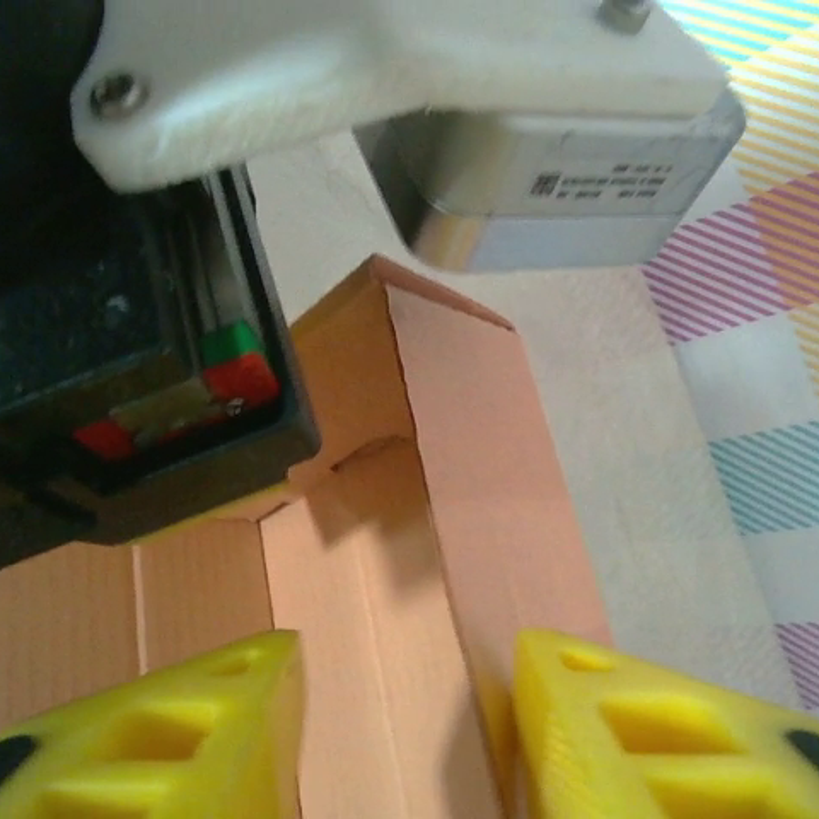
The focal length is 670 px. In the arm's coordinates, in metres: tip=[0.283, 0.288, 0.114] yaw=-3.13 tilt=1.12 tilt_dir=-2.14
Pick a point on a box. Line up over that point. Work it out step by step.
Box: pixel (475, 570)
Spot straight below the gripper: (96, 673)
Error right in the picture ≈ 0.013 m
Error up in the picture ≈ 0.014 m
Picture right, in the arm's axes = (cos(yaw), sin(yaw)) = (cos(-3.13), sin(-3.13)) = (-1.000, -0.012)
Picture up, in the arm's axes = (-sin(yaw), cos(yaw)) = (0.012, -1.000)
Move = error right × picture right + error up × picture up = 0.013 × (-1.000, -0.012) + 0.014 × (0.012, -1.000) = (-0.013, -0.014) m
Goal = tip + move = (0.283, 0.288) + (-0.013, -0.014) = (0.270, 0.274) m
Distance to move = √((-0.013)² + (-0.014)²) = 0.019 m
Lined up already (within 0.02 m)? 0.019 < 0.02, so yes
